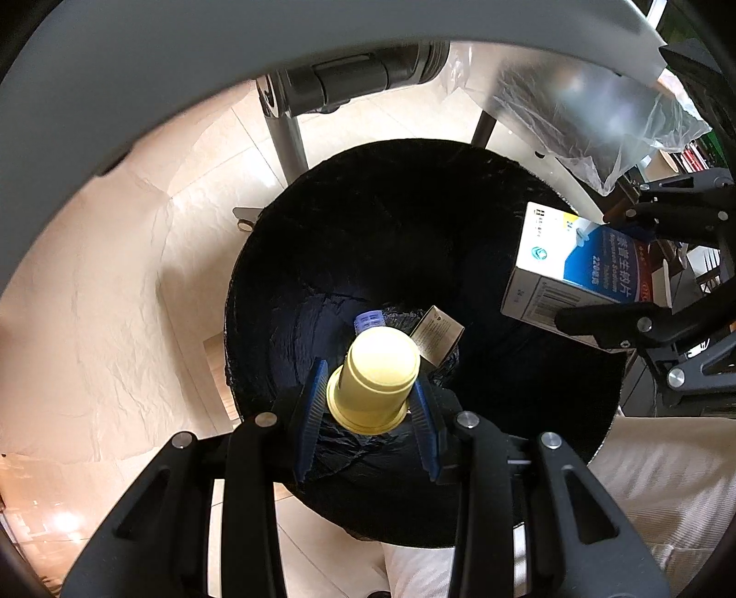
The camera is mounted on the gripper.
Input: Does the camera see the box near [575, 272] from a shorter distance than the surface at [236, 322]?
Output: yes
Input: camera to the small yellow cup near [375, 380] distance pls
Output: 9 cm
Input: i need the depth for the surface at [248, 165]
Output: 90 cm
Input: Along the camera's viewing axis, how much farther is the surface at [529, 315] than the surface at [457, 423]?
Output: 3 cm
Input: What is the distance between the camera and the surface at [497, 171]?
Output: 15 cm
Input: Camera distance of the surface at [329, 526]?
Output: 57 cm
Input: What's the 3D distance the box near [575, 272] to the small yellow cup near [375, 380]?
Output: 8 cm
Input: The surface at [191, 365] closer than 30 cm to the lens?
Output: no
